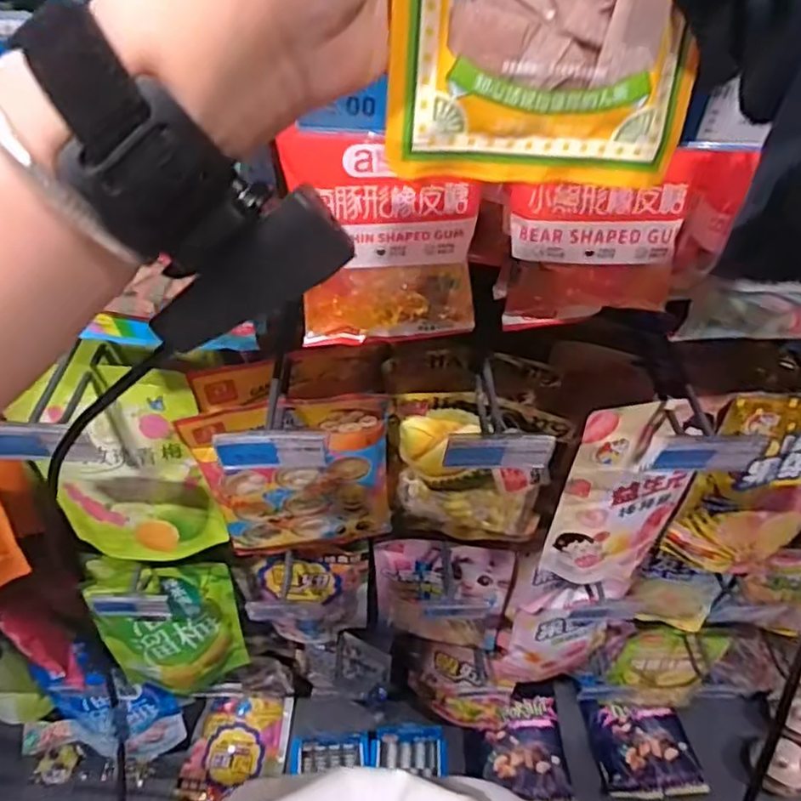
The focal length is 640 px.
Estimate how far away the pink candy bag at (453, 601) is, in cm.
89.2
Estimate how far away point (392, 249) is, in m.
0.397
